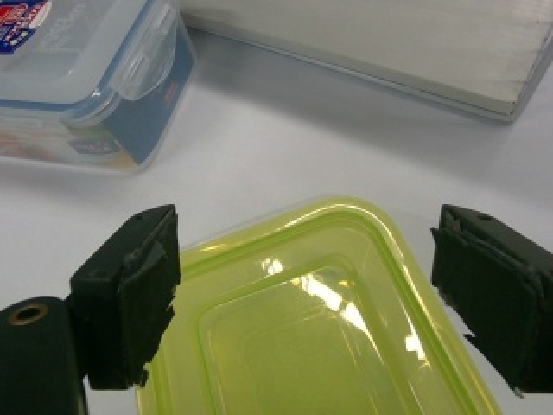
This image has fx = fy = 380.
I want to know how far the point at column 346, row 180 is from the camera. -> It's about 219 millimeters away.
In this picture, how far from the camera is the green lid at column 324, row 329? -> 183 millimeters from the camera.
Order the point at column 69, row 215 and the point at column 341, row 230 by distance to the camera: which is closest? -> The point at column 341, row 230, by the look of it.
The point at column 151, row 303 or the point at column 196, row 289, farther from camera? -> The point at column 196, row 289 is more distant.
How far away from the viewer does the point at column 495, row 101 sit? -> 212 millimeters or so.
Taking 400 millimeters as the threshold, is the point at column 483, row 135 beyond it from the camera? Reply YES or NO. -> NO
